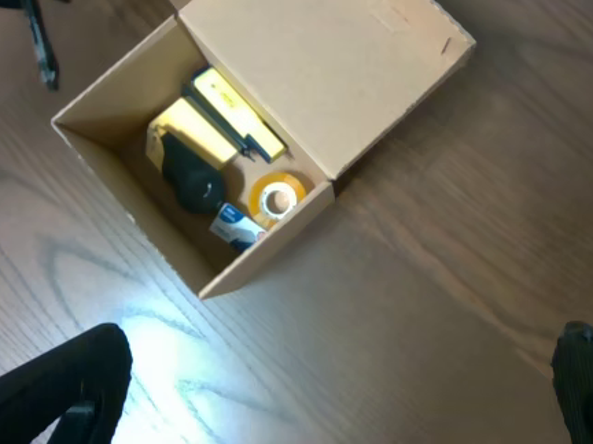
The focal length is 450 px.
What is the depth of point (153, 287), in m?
0.432
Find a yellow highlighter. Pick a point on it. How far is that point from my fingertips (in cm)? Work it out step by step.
Where the fingertips would meet: at (334, 358), depth ≈ 9.5 cm
Yellow highlighter: at (212, 87), depth ≈ 42.1 cm
Ahead = object depth - fingertip depth = 42.1 - 9.5 = 32.6 cm
Right of the fingertips ≈ -11.6 cm
Down from the fingertips ≈ -13.7 cm
Straight-line distance = sqrt(ahead^2 + right^2 + down^2) = sqrt(32.6^2 + (-11.6)^2 + (-13.7)^2) = 37.2 cm
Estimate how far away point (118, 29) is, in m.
0.473
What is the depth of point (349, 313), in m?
0.423
